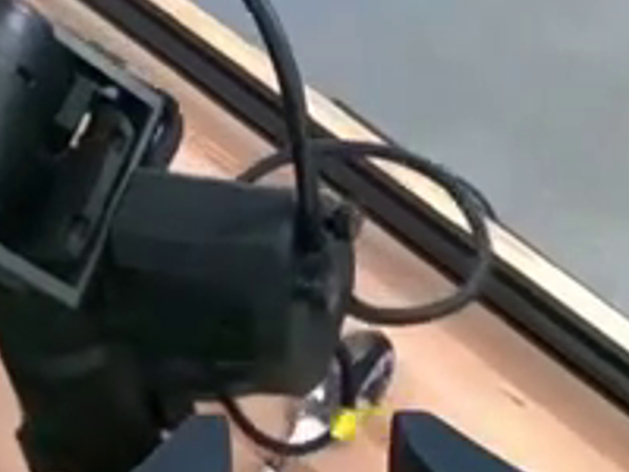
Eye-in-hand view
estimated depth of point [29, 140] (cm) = 29.3
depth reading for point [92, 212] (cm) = 30.3
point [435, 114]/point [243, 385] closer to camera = point [243, 385]
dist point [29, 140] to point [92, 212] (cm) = 2.8
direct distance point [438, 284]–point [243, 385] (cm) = 25.8
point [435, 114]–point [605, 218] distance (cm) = 30.3
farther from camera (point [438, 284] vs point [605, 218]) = point [605, 218]
